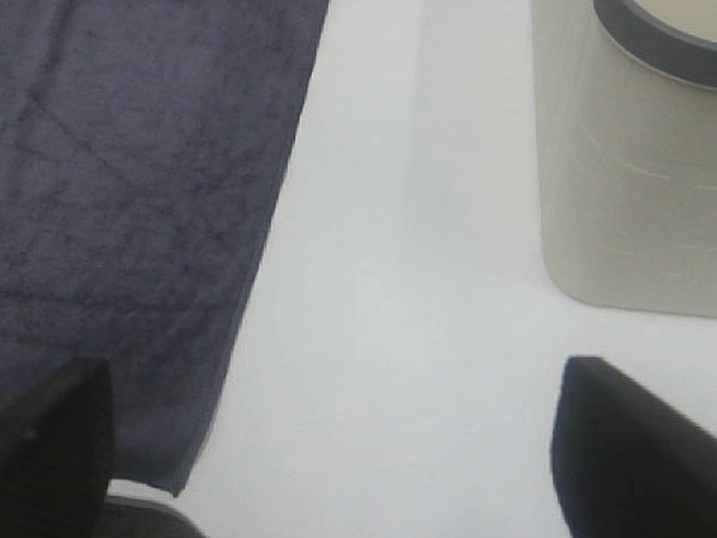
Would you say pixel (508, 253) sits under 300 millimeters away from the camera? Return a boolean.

false

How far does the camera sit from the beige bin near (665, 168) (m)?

around 0.34 meters

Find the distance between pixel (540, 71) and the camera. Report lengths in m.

around 0.52 meters

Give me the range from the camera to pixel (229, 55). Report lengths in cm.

around 57 centimeters

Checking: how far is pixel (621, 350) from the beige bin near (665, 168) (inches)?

around 5 inches

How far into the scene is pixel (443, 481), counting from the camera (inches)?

around 16 inches

